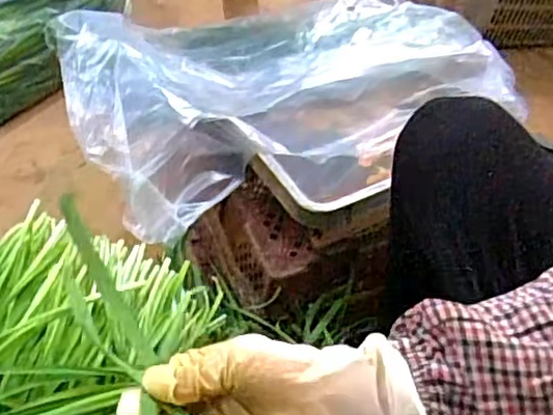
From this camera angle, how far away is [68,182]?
107.4cm

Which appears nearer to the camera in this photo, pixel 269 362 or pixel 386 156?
pixel 269 362

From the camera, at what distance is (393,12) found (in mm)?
831

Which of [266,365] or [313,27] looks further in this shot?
[313,27]

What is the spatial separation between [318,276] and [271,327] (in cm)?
9.0

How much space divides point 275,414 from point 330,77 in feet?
1.273

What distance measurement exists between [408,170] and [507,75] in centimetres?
21.9

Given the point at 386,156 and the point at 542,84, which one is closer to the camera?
the point at 386,156

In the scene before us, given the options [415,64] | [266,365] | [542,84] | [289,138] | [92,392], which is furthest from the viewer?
[542,84]

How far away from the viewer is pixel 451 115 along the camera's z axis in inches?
21.95

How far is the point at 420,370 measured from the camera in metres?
0.356

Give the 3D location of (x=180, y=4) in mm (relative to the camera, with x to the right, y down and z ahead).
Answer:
(-237, -497, 1523)

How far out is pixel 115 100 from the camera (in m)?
0.598

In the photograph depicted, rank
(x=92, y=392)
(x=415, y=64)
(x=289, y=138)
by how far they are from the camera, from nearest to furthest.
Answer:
1. (x=92, y=392)
2. (x=415, y=64)
3. (x=289, y=138)

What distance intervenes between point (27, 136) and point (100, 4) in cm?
30.8

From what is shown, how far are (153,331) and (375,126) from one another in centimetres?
37.6

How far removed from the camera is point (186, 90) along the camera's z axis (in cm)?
63.4

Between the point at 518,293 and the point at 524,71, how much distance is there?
110.6 cm

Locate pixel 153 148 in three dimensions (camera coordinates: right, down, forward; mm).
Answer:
(-114, -54, 580)

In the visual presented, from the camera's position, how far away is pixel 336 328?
2.674ft

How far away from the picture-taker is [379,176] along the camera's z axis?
757 mm

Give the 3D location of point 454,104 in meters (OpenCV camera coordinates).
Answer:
(0.155, -0.090, 0.551)

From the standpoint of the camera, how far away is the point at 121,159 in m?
0.579
